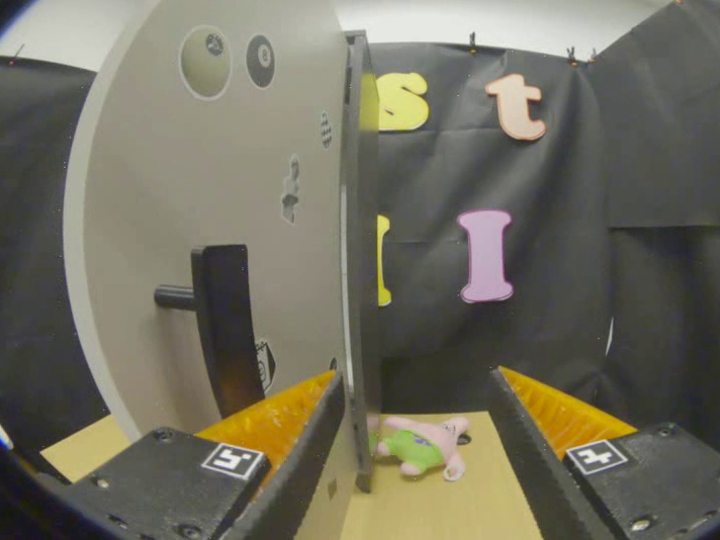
**Question:** Find the distance between the pink-and-green plush toy seen at 420,448 and the camera.
Options: 60.4 cm | 31.9 cm
**Answer:** 60.4 cm

**Question:** Find the real distance, not the image one, between the pink-and-green plush toy seen at 420,448 and pixel 415,70.
Options: 37.6 cm | 68.2 cm | 124.0 cm | 225.4 cm
**Answer:** 124.0 cm

**Question:** Which is closer to where the photo was taken from, pixel 420,413 or pixel 614,153?
Options: pixel 420,413 | pixel 614,153
**Answer:** pixel 614,153

**Question:** Tell me how far into the scene pixel 598,359 sits, measured from the camera.
Options: 46.5 cm | 256.3 cm | 82.2 cm | 145.1 cm
**Answer:** 82.2 cm

**Question:** Say the depth of pixel 465,238.
Options: 179.1 cm | 48.1 cm | 92.8 cm | 345.6 cm
**Answer:** 92.8 cm

**Question:** Find the depth of pixel 623,95.
Options: 57.8 cm | 95.3 cm
**Answer:** 57.8 cm

**Question:** Pixel 424,411 or pixel 415,70, farther from camera?
Options: pixel 424,411 | pixel 415,70
**Answer:** pixel 424,411

**Question:** Between pixel 598,359 and pixel 424,411, how far is it?
Options: 15.2 cm | 31.1 cm | 63.4 cm
**Answer:** 63.4 cm

